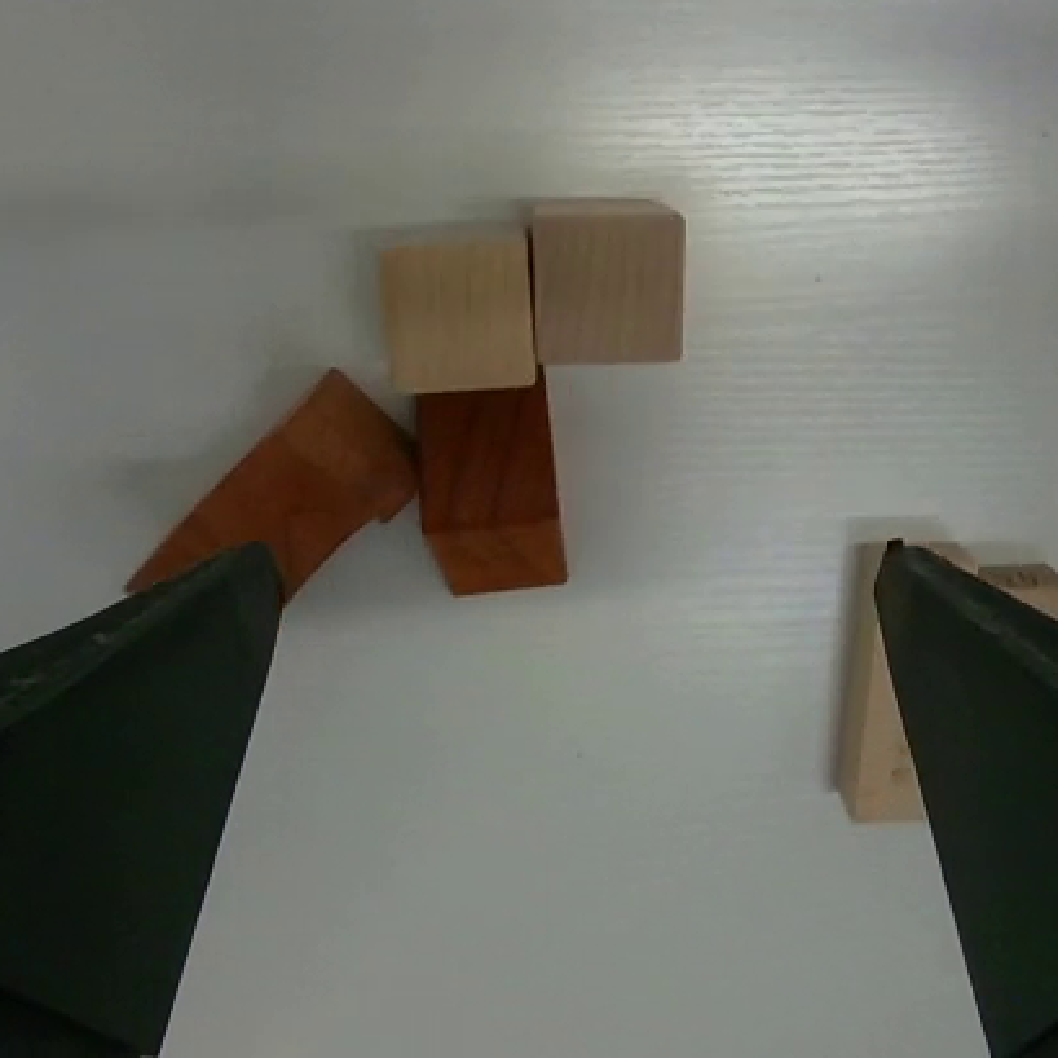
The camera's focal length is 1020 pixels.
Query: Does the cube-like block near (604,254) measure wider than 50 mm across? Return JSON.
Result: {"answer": false}
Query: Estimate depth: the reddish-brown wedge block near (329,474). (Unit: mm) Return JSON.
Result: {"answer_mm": 214}
